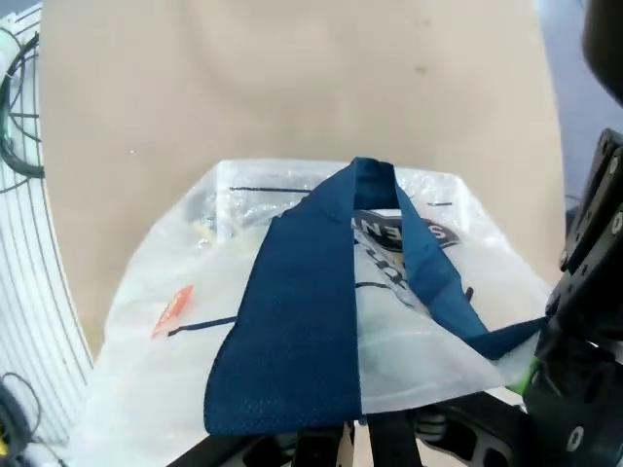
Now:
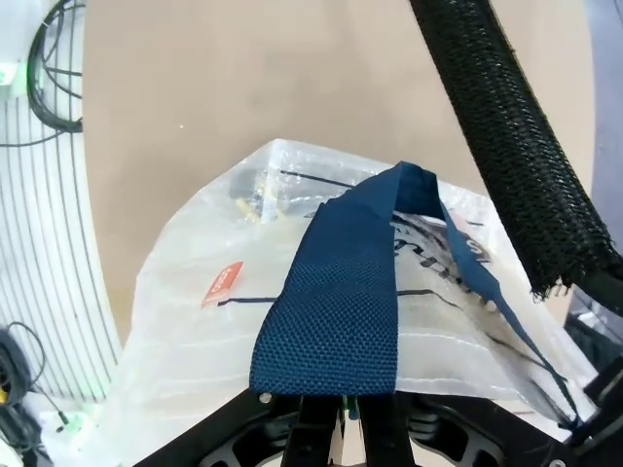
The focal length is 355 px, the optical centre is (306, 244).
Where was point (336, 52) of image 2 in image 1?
[276, 60]
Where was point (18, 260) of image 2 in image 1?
[4, 311]
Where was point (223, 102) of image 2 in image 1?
[172, 125]
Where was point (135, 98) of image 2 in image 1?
[91, 132]
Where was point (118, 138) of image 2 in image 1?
[78, 173]
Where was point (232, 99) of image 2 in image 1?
[180, 121]
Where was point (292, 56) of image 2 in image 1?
[234, 71]
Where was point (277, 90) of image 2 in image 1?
[223, 106]
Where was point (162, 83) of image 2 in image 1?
[114, 114]
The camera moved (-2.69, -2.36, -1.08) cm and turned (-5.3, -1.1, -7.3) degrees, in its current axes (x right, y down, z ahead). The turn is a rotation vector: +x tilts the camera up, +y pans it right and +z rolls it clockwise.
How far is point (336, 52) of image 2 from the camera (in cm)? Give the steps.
In image 1: (276, 60)
Lens distortion: too large to triangulate
Estimated depth ≈ 30.5 cm
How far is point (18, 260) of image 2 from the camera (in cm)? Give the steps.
In image 1: (4, 311)
Lens distortion: too large to triangulate
Estimated depth ≈ 53.6 cm
